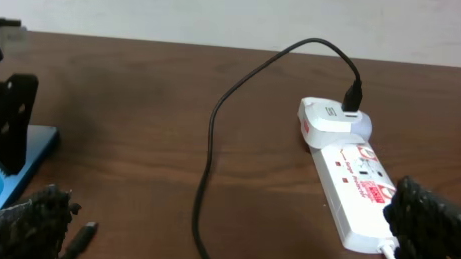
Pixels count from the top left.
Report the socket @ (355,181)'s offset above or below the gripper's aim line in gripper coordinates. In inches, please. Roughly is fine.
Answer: The TCP, moving up or down in the gripper's frame to center on the socket @ (355,181), needs to go 5 in down.
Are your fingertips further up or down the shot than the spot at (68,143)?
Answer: The fingertips are further down in the shot.
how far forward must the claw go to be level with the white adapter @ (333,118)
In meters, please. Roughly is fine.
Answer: That'd be 0.24 m.
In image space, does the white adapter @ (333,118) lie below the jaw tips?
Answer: No.
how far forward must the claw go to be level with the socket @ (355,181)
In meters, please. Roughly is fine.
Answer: That'd be 0.17 m.
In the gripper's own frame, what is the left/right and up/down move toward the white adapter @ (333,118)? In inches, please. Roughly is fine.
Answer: The gripper should go 5 in right and 4 in down.
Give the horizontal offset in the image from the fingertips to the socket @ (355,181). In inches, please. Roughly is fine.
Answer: That's 5 in right.
